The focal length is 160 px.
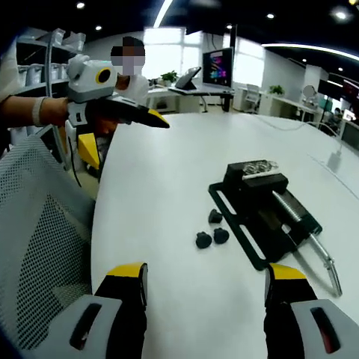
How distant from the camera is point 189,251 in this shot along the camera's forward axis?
16.6 centimetres

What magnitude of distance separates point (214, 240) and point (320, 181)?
0.316 metres

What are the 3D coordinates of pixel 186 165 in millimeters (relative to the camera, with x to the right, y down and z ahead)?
(12, -29, 312)

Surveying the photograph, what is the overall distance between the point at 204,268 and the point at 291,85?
234.52 inches

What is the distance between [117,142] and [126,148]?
0.062m

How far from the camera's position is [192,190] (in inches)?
9.87

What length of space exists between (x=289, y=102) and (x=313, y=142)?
307.0cm

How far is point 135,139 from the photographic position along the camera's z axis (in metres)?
0.428

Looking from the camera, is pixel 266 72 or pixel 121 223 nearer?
pixel 121 223

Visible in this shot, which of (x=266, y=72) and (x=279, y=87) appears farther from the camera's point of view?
(x=266, y=72)

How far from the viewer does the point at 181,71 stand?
135.80 inches

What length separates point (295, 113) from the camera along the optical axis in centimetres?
312.2

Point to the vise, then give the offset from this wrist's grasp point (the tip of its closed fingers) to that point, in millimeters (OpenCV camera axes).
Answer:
[262,205], offset (86, -36, 64)

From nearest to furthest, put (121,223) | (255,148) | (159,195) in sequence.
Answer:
(121,223), (159,195), (255,148)

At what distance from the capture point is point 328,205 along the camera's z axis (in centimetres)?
20.4

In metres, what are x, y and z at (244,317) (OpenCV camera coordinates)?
(0.056, 0.131, 0.098)

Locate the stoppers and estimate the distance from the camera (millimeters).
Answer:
[222, 236], 169 millimeters

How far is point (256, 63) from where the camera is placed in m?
3.389

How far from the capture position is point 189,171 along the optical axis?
11.62 inches
